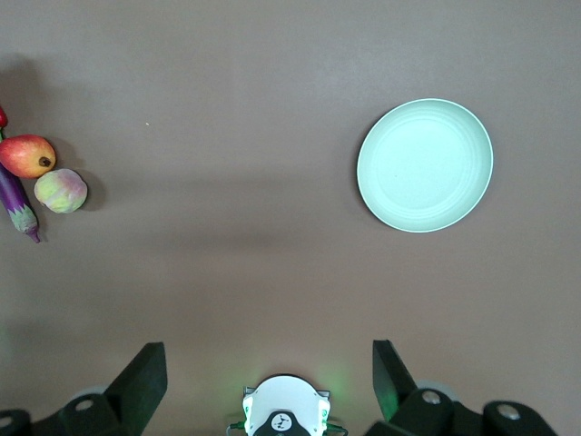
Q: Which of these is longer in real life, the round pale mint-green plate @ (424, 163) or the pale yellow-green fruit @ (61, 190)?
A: the round pale mint-green plate
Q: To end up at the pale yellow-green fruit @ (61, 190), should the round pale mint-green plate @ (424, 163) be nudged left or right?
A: left
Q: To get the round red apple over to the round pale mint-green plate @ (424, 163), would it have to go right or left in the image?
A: right
